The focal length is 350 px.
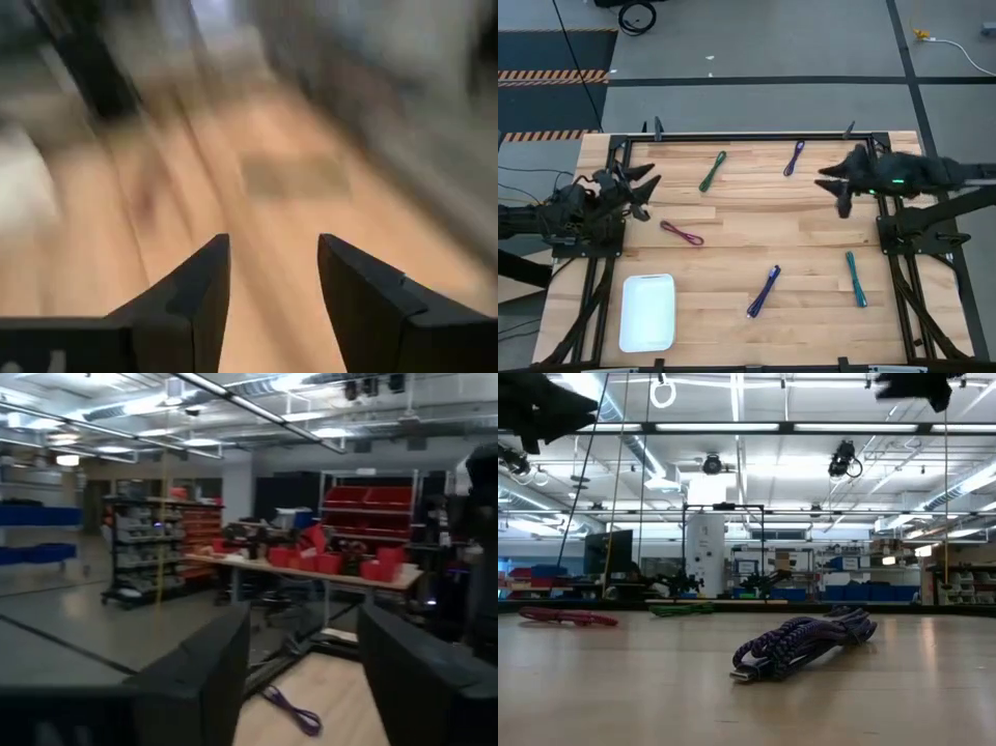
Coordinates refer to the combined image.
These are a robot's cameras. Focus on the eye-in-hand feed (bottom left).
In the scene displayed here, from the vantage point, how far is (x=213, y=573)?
16.783ft

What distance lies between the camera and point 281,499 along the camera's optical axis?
204.29 inches

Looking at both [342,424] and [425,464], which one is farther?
[342,424]

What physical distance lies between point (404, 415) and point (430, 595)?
268.6 cm

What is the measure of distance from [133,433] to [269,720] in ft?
18.946

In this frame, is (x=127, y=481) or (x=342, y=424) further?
(x=127, y=481)

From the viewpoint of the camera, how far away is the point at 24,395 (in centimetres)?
523.1

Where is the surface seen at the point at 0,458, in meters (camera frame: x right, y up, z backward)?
(-3.480, 1.422, -5.178)

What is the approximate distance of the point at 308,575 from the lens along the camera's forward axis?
7.847 feet

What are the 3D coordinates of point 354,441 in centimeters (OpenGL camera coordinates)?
(155.3, 174.1, -500.9)

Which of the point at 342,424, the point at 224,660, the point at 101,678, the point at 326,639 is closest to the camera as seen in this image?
the point at 224,660

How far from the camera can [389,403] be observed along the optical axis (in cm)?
448.7

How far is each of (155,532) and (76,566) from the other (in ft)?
4.621

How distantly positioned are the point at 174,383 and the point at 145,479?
1.490 metres

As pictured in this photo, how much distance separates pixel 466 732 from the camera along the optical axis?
5.4 cm

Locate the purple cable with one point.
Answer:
[293,710]

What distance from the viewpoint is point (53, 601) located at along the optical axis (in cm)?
441.0

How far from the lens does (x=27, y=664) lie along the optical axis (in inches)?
107.16
